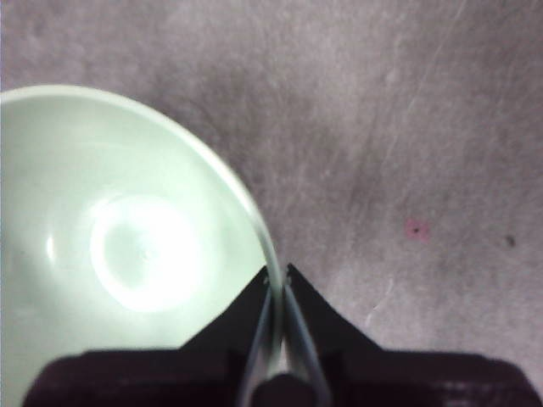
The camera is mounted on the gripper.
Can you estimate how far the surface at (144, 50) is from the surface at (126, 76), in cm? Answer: The vector from the surface at (126, 76) to the surface at (144, 50) has a length of 1.7cm.
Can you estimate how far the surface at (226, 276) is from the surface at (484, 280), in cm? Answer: The vector from the surface at (484, 280) to the surface at (226, 276) has a length of 11.0cm.
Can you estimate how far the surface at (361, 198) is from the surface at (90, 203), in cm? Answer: The vector from the surface at (90, 203) to the surface at (361, 198) has a length of 11.8cm.
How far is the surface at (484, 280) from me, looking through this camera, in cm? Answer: From the viewpoint of this photo, the surface at (484, 280) is 16.5cm away.
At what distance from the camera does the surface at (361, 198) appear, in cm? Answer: The depth of the surface at (361, 198) is 17.8cm.
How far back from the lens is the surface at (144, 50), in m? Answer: The surface at (144, 50) appears at a camera distance of 0.206m.
